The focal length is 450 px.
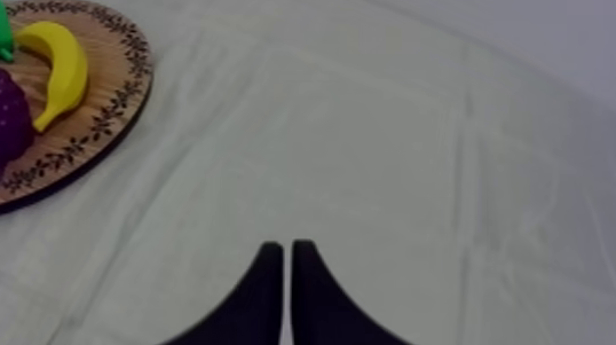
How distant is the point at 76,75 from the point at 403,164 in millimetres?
301

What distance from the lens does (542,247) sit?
1.190 feet

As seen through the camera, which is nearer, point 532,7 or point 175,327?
point 175,327

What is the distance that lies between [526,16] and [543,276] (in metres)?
0.390

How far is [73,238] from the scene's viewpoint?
276mm

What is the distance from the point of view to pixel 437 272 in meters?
0.324

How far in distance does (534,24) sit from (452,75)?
0.579 ft

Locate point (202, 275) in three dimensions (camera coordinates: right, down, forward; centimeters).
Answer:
(-7.0, 6.8, 28.2)

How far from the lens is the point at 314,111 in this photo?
0.415 meters

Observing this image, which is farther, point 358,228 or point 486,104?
point 486,104

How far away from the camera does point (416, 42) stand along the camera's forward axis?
1.789ft

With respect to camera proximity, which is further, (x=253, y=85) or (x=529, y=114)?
(x=529, y=114)

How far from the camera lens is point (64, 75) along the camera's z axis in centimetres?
33.6

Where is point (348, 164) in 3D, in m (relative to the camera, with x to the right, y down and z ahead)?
(0.035, -0.007, 0.380)

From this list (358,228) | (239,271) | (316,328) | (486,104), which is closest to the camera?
(316,328)

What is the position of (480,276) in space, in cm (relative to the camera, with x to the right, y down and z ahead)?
(13.6, 8.2, 32.7)

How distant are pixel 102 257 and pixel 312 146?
19.8 centimetres

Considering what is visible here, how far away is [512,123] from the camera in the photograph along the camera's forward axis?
480 mm

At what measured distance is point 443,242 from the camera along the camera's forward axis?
344 millimetres

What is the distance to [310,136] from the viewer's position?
15.42 inches

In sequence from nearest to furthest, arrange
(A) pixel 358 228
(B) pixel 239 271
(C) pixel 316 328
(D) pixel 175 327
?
(C) pixel 316 328 → (D) pixel 175 327 → (B) pixel 239 271 → (A) pixel 358 228

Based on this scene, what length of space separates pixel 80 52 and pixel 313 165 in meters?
0.241

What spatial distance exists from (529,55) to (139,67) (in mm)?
522
